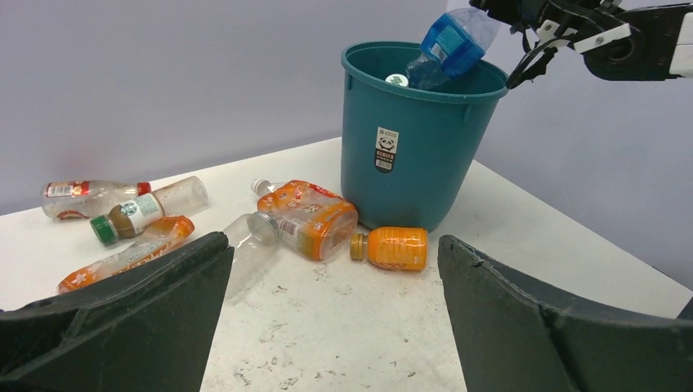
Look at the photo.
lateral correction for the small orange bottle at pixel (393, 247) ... Right by 7.6 cm.
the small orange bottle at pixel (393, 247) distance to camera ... 52.7 cm.
